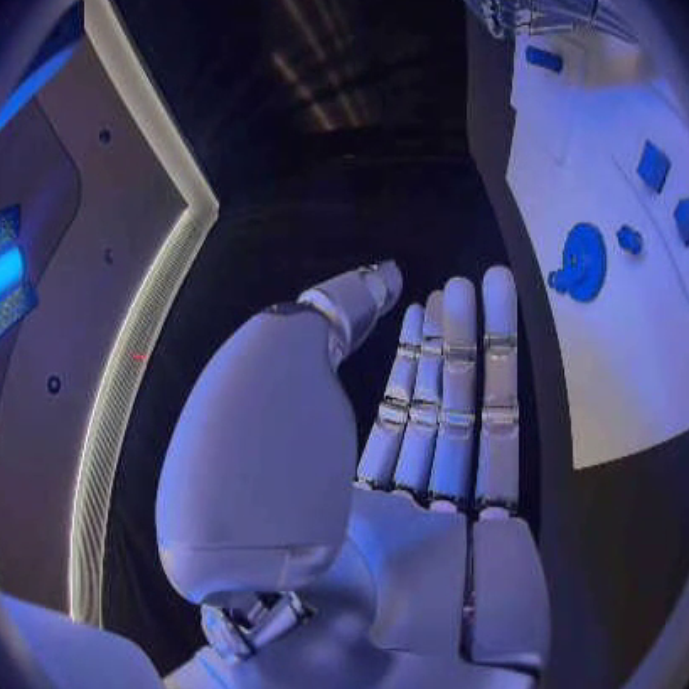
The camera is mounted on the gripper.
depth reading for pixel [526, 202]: 9.7 in
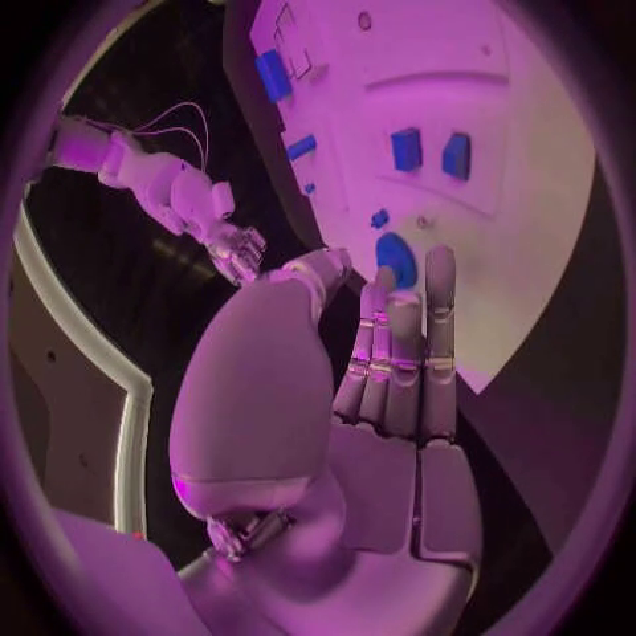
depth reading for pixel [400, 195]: 5.6 in
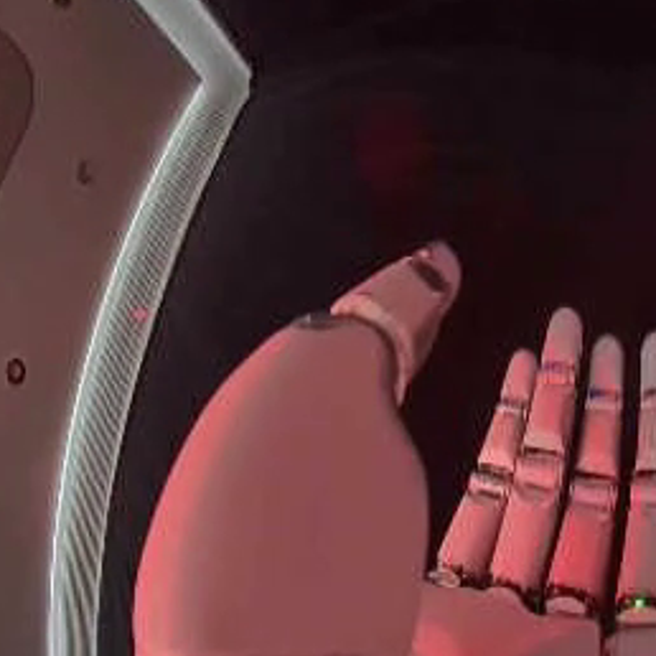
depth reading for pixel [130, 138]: 53.0 in
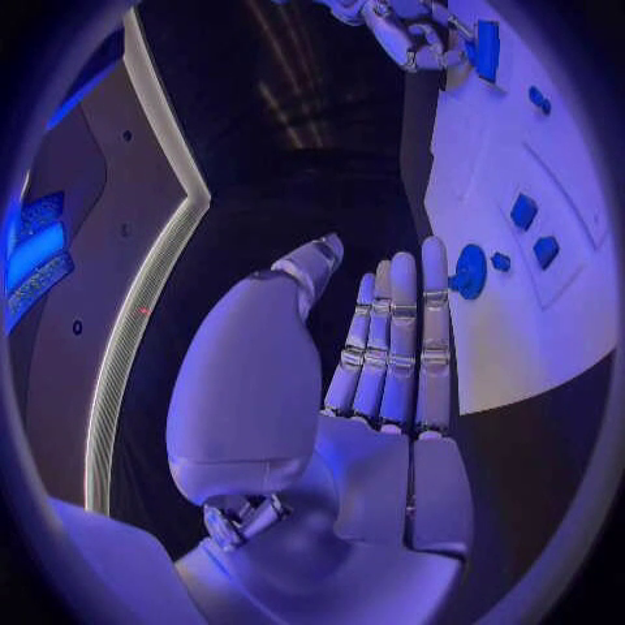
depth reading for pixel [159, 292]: 42.4 in
